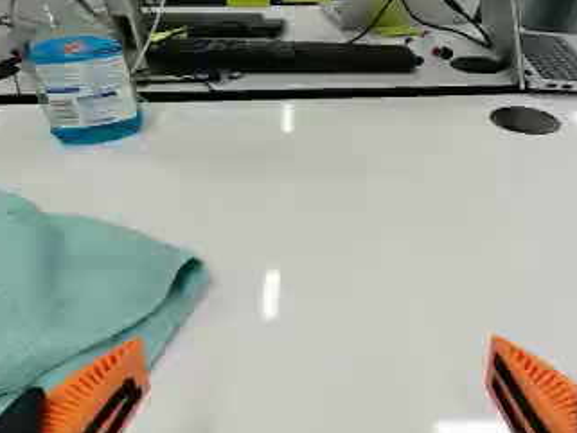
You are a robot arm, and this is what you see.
Query: is there a green towel here
Result: yep
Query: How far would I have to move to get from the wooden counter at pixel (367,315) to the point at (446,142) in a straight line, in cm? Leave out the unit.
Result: not in frame
Query: Verify: the point at (396,119) has smaller depth from the camera than the white counter at pixel (347,243).
Result: nope
Query: Compute the depth of the point at (96,214) in camera coordinates. Measure in cm. Leave out the unit.
Result: 43.0
Query: distance from camera to the spray bottle, in cm? Leave out the unit.
Result: 50.0
